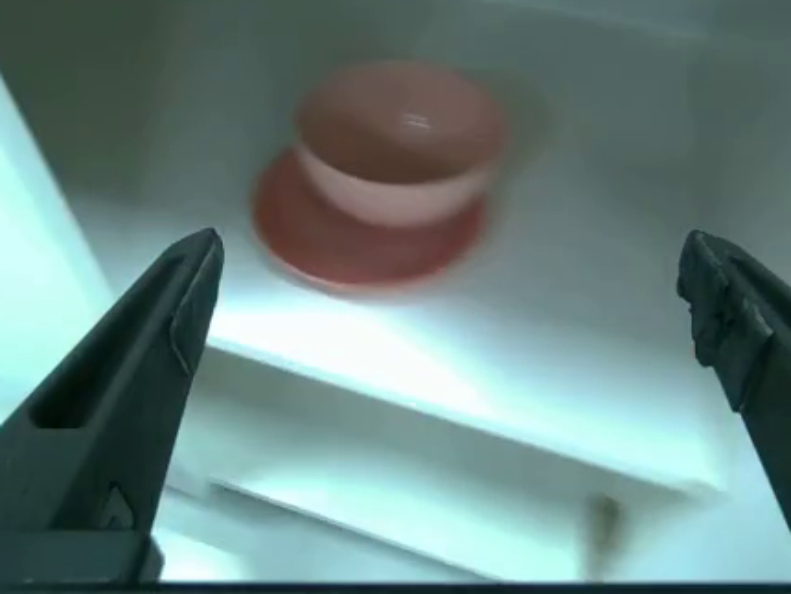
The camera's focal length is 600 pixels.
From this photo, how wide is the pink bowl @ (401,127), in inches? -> 5 in
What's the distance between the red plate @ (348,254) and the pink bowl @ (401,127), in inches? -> 4 in
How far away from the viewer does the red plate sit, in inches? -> 15 in
